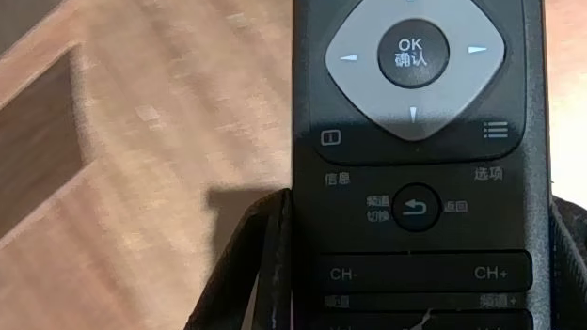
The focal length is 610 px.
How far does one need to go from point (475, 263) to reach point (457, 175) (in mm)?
13

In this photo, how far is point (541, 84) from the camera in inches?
3.50

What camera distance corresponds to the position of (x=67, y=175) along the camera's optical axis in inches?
10.74

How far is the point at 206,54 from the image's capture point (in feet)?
0.492

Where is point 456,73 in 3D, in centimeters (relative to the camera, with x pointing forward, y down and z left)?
(9.1, -1.4, -2.4)

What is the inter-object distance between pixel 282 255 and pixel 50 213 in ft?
0.725

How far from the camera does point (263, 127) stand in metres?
0.144

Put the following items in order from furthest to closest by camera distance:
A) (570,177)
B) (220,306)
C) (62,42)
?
(62,42), (570,177), (220,306)

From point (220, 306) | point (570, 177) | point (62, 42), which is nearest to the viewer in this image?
point (220, 306)

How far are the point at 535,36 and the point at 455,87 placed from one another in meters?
0.014

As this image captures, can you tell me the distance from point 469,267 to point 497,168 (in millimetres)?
15

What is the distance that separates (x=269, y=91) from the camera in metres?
0.145

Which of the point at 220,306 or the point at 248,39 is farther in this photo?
the point at 248,39

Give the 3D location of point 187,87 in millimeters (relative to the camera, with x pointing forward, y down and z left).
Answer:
(149, -18, 25)

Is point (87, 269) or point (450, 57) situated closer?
point (450, 57)

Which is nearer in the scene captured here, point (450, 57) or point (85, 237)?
point (450, 57)

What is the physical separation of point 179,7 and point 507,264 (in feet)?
0.342

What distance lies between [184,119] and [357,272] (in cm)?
7.2

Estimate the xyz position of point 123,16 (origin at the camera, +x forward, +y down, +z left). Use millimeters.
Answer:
(156, -35, 41)

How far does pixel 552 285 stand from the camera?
0.084 meters

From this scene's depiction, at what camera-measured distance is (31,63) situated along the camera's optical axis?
218 mm

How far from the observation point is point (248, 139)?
0.144 metres

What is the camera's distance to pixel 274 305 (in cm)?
7.6
